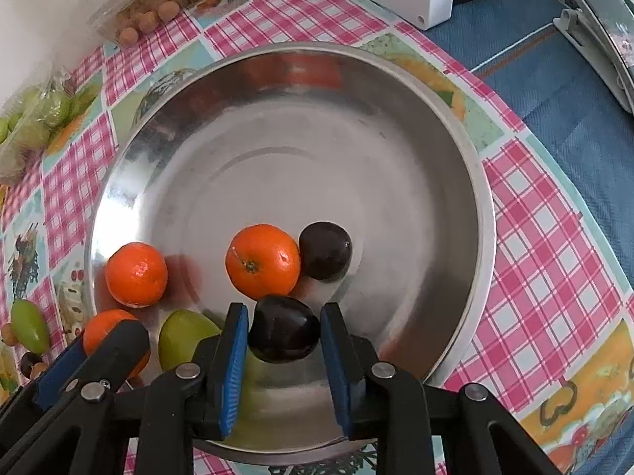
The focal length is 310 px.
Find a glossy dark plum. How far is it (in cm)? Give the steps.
Location: (284, 329)
Edge pixels: (277, 363), (293, 297)
Size in pixels = √((293 − 277)² + (363 − 297)²) = 68 px
Actual size ≈ 2.7 cm
Distance = focal length × actual size ÷ size in pixels = 310 × 2.7 ÷ 68 = 12.3 cm
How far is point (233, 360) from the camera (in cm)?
8.5
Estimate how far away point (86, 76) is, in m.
0.326
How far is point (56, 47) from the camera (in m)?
0.309
